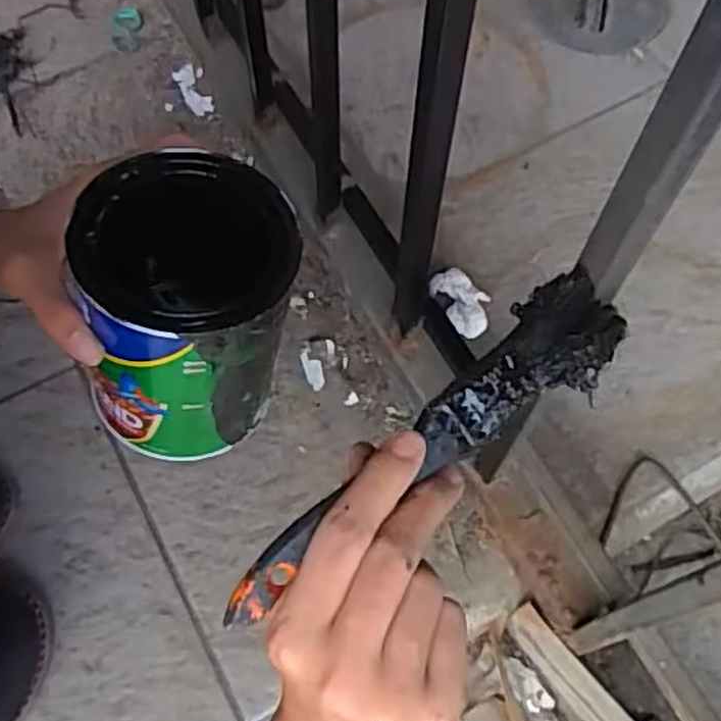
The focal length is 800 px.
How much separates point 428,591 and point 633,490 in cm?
35.8

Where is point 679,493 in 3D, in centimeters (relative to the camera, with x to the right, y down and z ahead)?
(22.8, 9.5, 59.9)

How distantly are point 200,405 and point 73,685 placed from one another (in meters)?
0.27

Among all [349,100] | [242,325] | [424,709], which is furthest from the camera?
[349,100]

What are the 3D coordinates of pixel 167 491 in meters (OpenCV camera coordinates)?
(-0.141, 0.095, 0.576)

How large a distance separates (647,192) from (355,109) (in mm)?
507

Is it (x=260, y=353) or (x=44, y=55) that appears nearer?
(x=260, y=353)

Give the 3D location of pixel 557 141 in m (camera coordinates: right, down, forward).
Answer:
(0.173, -0.194, 0.716)

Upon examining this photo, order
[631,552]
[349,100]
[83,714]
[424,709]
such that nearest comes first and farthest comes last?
1. [424,709]
2. [83,714]
3. [631,552]
4. [349,100]

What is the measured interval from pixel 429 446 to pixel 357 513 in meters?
0.04

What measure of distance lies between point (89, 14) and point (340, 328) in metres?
0.42

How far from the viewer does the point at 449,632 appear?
0.28 meters

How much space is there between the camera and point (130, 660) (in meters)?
0.53

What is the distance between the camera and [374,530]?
27.3 centimetres

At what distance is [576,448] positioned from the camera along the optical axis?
0.60 m

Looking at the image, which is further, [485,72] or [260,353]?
[485,72]

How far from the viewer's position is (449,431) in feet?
0.96

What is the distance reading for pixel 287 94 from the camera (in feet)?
2.06

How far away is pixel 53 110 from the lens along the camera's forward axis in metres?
0.71

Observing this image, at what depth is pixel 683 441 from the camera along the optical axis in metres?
0.61

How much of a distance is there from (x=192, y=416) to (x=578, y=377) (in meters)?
0.18

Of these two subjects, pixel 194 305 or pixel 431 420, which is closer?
pixel 431 420

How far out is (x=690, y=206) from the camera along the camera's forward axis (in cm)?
69.0
